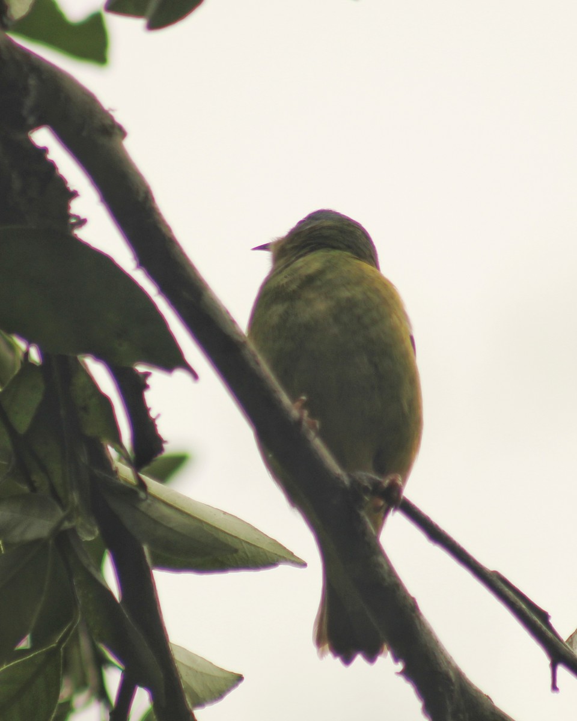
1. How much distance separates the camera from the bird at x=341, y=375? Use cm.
33.8
